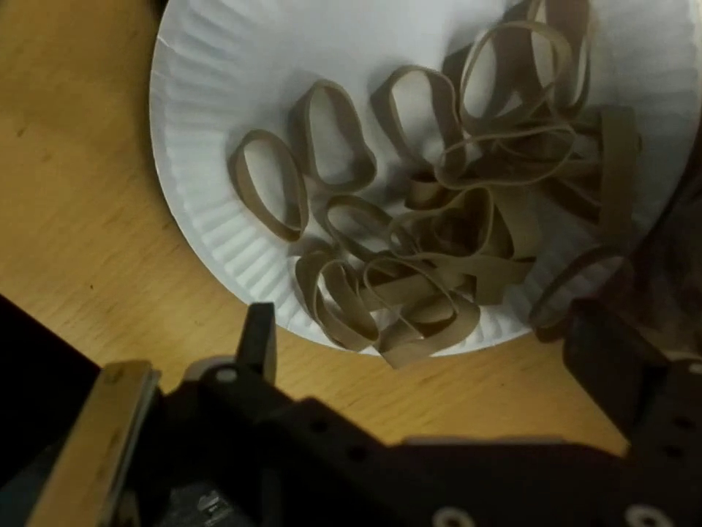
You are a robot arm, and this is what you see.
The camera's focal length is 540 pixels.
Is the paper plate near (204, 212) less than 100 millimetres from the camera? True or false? False
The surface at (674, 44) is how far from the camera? Maybe 215 millimetres.
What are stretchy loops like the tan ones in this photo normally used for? They are normally used to hold things together in a bundle.
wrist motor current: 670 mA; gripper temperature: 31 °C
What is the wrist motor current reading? The wrist motor current is 670 mA.
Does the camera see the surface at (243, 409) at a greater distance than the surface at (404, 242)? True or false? False
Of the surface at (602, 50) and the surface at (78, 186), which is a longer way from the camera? The surface at (78, 186) is further.
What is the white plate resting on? a wooden surface
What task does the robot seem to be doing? picking up rubber bands
